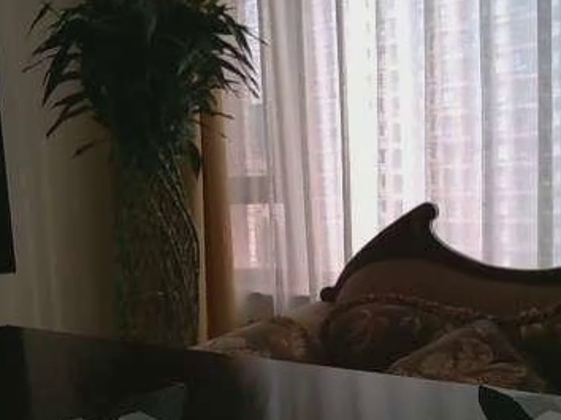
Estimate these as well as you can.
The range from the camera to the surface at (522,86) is 217 cm.
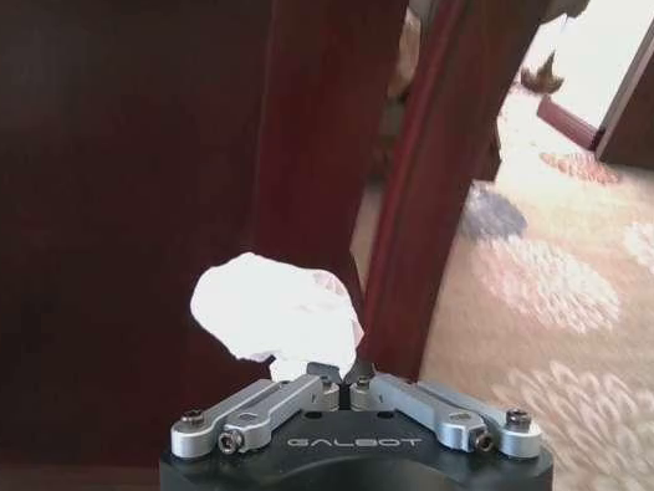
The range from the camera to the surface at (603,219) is 141 cm.
